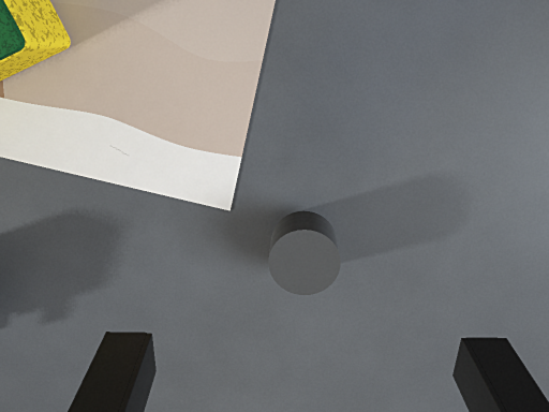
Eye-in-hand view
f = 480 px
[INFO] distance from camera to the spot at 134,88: 197 mm.
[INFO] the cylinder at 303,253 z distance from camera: 194 mm.
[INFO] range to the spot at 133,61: 194 mm.
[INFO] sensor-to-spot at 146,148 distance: 205 mm.
